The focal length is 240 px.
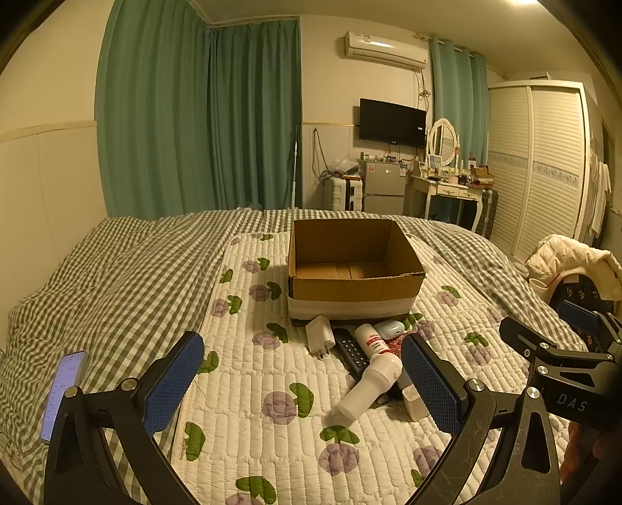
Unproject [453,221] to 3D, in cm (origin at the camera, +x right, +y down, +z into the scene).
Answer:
(176.9, -52.3, 237.3)

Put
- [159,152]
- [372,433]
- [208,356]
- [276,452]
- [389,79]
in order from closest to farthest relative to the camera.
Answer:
[276,452] < [372,433] < [208,356] < [159,152] < [389,79]

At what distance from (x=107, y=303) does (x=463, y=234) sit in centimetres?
89.8

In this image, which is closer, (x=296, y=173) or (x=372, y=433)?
(x=372, y=433)

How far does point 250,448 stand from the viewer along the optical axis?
0.207 m

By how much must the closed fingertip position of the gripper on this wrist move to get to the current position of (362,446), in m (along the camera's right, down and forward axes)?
(0.069, 0.173, 0.080)

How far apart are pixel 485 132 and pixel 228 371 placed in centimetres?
327.2

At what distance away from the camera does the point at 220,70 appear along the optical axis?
1.726 metres

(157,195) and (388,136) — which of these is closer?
(157,195)

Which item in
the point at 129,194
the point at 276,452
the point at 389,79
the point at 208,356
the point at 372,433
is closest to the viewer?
the point at 276,452

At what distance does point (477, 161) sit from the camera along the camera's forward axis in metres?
2.072

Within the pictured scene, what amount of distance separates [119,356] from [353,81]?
2628 millimetres

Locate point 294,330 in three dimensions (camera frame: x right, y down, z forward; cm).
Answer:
(-1.3, 10.9, 39.3)

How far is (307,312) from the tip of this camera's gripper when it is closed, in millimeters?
249

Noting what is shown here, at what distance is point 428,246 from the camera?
0.603 meters

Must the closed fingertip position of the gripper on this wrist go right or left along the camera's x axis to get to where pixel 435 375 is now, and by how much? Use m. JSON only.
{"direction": "right", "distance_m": 0.051}

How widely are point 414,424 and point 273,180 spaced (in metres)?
2.392

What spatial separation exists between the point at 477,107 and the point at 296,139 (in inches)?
87.76

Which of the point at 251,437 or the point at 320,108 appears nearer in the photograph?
the point at 251,437

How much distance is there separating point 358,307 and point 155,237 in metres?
0.541

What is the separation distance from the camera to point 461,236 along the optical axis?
59.6 centimetres

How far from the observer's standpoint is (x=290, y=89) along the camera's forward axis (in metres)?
1.913

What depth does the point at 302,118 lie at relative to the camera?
2.032m

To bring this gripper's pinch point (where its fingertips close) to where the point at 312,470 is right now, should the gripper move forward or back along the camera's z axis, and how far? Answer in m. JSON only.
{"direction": "forward", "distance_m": 0.055}

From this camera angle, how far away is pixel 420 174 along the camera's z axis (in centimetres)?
203.1

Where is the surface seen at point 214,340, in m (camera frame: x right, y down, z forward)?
(-0.133, 0.113, 0.333)

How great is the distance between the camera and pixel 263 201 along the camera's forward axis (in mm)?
2390
